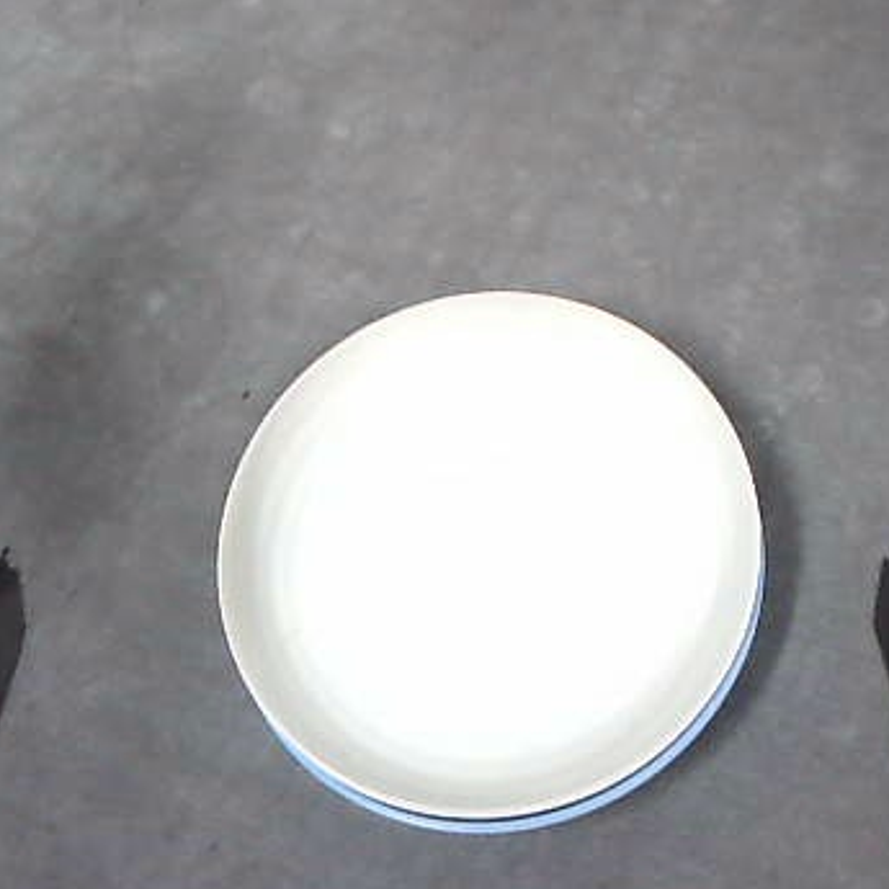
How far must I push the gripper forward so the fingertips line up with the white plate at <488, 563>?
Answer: 28.2 centimetres
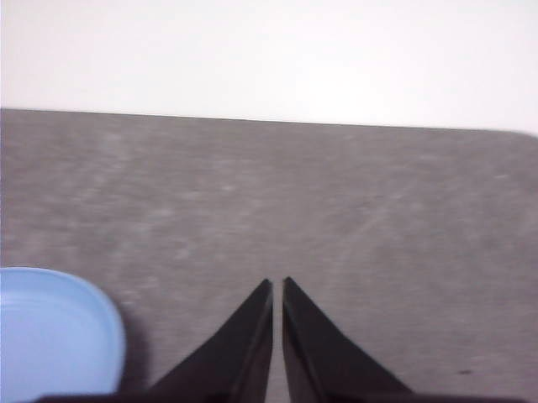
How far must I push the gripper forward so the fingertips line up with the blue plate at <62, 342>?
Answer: 10.4 centimetres
